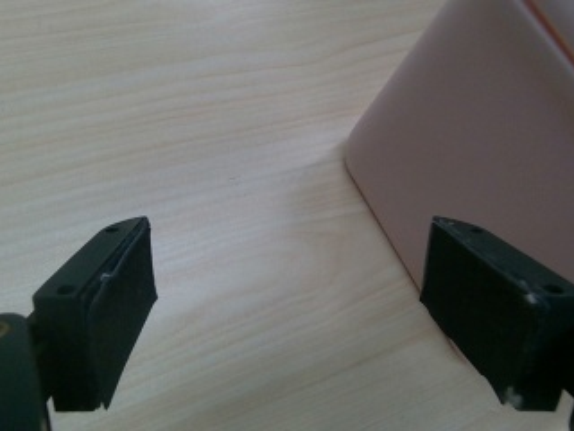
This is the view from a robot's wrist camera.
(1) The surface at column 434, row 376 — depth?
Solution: Looks like 20.5 cm.
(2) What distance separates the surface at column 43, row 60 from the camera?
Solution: Its depth is about 20.2 cm.
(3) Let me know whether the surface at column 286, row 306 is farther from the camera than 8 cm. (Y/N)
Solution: Y
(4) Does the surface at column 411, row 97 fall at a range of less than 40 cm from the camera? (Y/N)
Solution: Y
